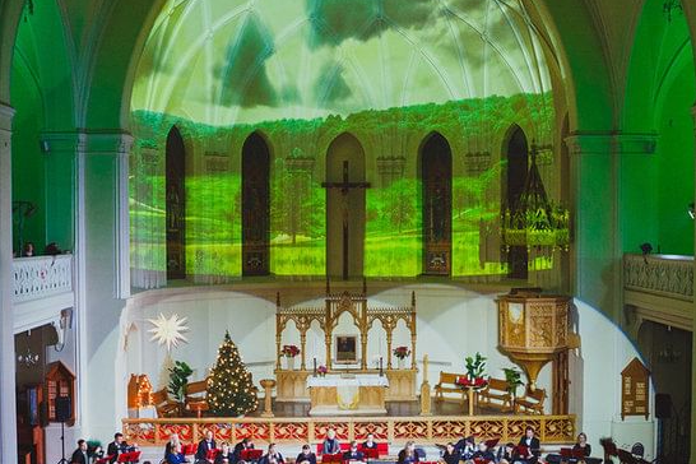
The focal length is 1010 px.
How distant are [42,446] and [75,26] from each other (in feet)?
30.0

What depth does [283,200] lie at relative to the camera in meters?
30.4

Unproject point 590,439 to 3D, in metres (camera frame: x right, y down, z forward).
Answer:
(5.63, 4.81, 23.09)

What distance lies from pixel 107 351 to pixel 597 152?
1203 centimetres

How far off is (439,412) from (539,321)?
14.8ft

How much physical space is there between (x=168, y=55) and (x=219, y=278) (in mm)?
6539

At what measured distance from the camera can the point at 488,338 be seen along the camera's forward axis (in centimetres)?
2890

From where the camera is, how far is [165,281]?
88.8 ft

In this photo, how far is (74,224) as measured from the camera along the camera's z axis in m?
22.4

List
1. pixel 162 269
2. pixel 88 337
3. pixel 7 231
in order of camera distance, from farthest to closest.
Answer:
pixel 162 269
pixel 88 337
pixel 7 231

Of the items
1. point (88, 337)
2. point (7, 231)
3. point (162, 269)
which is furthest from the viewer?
point (162, 269)

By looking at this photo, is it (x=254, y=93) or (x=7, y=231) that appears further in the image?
(x=254, y=93)

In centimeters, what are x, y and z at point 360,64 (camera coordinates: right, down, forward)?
(36, -495, 2984)

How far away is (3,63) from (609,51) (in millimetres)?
13092

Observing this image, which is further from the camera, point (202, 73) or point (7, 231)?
point (202, 73)

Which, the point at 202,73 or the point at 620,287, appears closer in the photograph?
the point at 620,287

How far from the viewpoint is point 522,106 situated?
28036 mm

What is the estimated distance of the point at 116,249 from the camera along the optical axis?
2287 cm

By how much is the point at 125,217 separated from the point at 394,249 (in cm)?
981

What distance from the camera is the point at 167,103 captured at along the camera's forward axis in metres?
27.6

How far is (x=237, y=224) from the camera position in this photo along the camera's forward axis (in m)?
29.9

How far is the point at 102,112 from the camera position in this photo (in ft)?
74.3

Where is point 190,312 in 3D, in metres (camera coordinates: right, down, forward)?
(-4.42, 2.28, 28.31)
